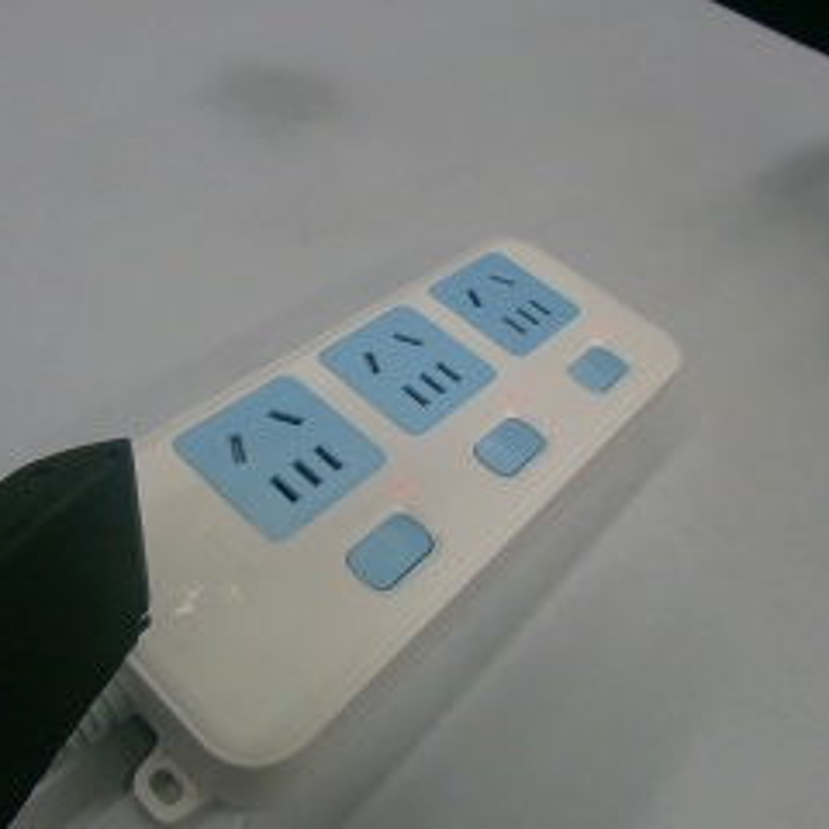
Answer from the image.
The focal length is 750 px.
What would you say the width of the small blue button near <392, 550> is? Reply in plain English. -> A grasp on the small blue button near <392, 550> requires a jaw opening of about 1.2 centimeters.
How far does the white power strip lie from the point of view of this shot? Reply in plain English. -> The white power strip is at a depth of 16.6 centimeters.
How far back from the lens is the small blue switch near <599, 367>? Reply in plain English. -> The z-distance from the camera to the small blue switch near <599, 367> is 20.6 centimeters.
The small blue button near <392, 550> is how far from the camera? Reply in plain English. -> The small blue button near <392, 550> sits 15.6 centimeters from the camera.
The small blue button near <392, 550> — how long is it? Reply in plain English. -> Measured end to end, the small blue button near <392, 550> is approximately 1.7 centimeters.
